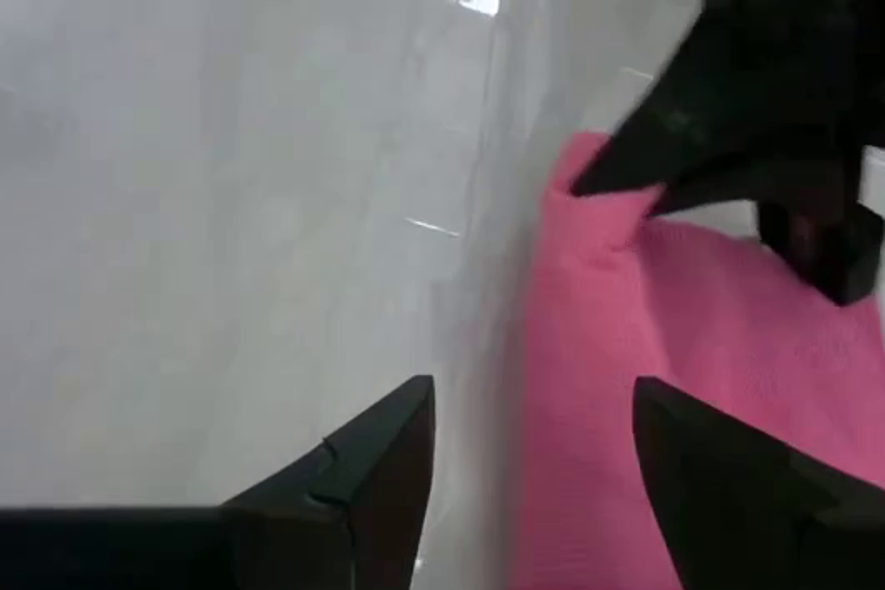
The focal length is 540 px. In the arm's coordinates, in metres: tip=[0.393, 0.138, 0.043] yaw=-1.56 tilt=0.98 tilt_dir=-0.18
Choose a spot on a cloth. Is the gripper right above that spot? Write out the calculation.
Cloth: pixel (667, 300)
Where the gripper would land: (467, 468)
Offset right in the picture ≈ 0.076 m
Offset up in the picture ≈ 0.068 m
Picture right, in the arm's axes = (cos(yaw), sin(yaw)) = (cos(-1.56), sin(-1.56)) = (0.011, -1.000)
Picture up, in the arm's axes = (-sin(yaw), cos(yaw)) = (1.000, 0.011)
Move = offset right · picture right + offset up · picture up = 0.076 · (0.011, -1.000) + 0.068 · (1.000, 0.011) = (0.069, -0.075) m
Goal = tip + move = (0.393, 0.138) + (0.069, -0.075) = (0.462, 0.063) m
Length of the move = √(0.069² + (-0.075)²) = 0.102 m
Lined up (within 0.02 m)? 0.102 ≥ 0.02, so no
